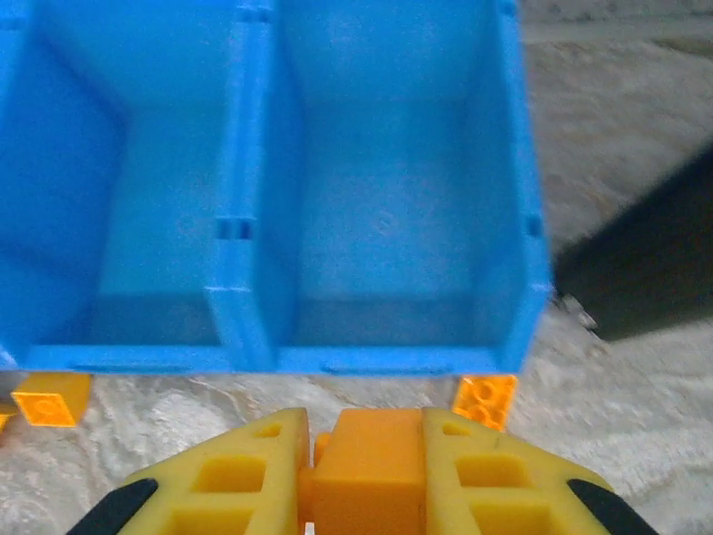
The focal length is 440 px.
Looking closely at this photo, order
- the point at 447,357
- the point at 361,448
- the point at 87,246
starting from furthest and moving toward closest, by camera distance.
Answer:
the point at 87,246
the point at 447,357
the point at 361,448

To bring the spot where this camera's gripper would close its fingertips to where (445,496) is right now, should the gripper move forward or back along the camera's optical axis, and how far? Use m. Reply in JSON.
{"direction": "back", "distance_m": 0.033}

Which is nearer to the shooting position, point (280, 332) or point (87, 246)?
point (280, 332)

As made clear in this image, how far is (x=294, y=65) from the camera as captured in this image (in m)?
0.30

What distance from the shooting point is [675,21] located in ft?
1.29

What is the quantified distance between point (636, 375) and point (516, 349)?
0.413 ft

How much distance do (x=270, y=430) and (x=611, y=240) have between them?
0.668ft

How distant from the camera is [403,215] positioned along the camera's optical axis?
12.97 inches

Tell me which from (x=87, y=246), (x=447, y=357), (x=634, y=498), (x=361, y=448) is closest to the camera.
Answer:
(x=361, y=448)

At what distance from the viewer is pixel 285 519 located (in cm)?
6.2

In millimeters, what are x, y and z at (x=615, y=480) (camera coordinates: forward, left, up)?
(275, -165, -136)

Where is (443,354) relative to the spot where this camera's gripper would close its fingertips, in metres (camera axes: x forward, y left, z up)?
(0.154, -0.048, -0.014)

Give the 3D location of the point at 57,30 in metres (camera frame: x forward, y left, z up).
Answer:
(0.288, 0.201, 0.159)

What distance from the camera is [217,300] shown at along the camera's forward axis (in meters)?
0.21

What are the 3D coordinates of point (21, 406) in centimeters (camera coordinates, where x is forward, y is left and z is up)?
(28.5, 22.2, -9.1)

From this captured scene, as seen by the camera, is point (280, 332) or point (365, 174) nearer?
point (280, 332)

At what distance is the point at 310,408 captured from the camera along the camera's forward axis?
29.7 cm

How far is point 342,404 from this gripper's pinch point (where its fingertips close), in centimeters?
21.2

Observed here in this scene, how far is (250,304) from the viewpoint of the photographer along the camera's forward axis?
0.21m

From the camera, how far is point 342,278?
31.8 cm

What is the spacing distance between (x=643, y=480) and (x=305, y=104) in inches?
14.00

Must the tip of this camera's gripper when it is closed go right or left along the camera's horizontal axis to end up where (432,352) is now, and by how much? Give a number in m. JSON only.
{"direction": "right", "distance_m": 0.042}

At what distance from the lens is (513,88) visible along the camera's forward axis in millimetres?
231

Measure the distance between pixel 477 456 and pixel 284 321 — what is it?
21.5cm

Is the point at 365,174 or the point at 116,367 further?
the point at 365,174

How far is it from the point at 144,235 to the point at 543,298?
0.943ft

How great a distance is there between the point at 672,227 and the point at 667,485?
196 mm
